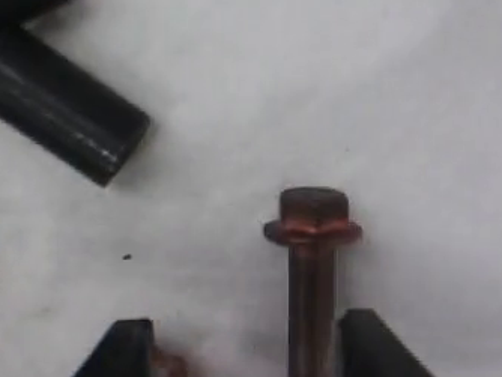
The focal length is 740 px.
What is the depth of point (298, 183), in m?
0.153
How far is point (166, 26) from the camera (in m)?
0.146
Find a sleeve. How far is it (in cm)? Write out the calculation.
Location: (59, 104)
Endpoints: (33, 139), (82, 67)
Apparent size = sqrt((82 - 33)**2 + (139 - 67)**2) = 87 px
Real size ~ 1.7 cm
Distance = focal length * real size / apparent size = 740 * 1.7 / 87 = 14.5 cm
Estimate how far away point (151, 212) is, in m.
0.150
